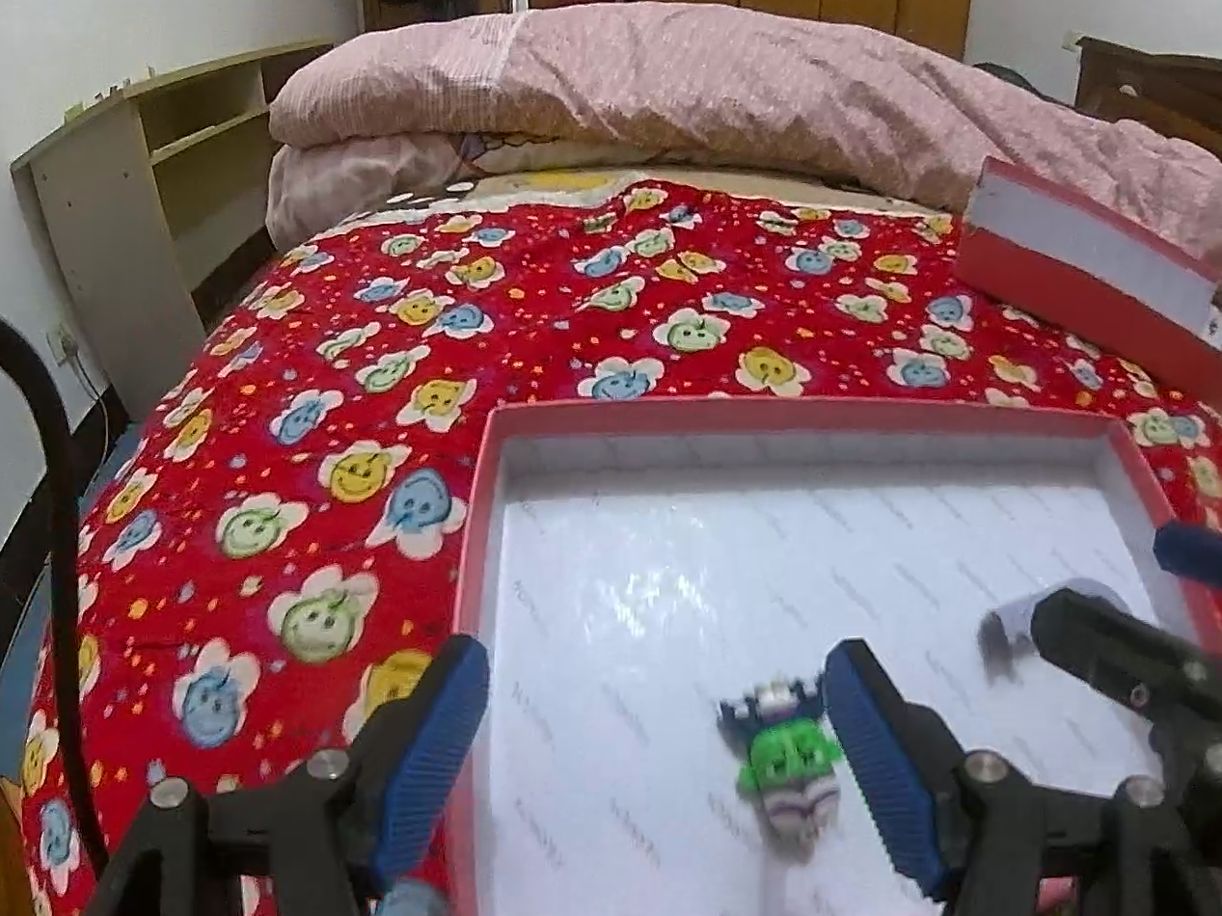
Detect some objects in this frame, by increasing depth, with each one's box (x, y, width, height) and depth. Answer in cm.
- green toy figurine: [720, 681, 123, 166]; 14.4 cm
- gray plastic object: [978, 577, 150, 100]; 18.8 cm

